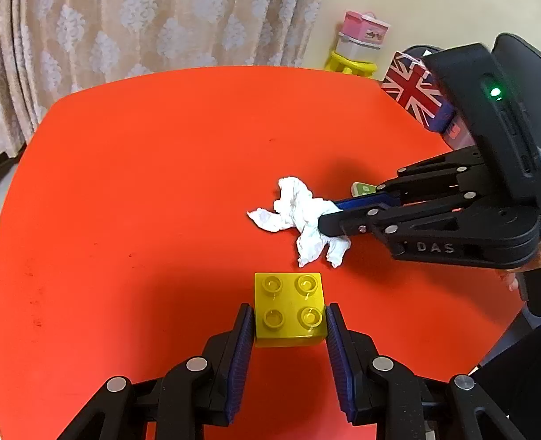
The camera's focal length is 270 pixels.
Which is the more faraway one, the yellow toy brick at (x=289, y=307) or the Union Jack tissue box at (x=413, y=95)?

the Union Jack tissue box

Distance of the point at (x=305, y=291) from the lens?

0.116 metres

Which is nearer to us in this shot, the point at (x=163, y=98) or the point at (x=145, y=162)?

the point at (x=145, y=162)

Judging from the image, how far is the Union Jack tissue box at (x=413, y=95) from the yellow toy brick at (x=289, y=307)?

0.493 metres

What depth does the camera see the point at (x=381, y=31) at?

1.143 metres

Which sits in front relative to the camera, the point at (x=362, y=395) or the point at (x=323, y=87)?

the point at (x=362, y=395)

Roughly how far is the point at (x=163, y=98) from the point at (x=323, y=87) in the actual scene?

0.265 metres

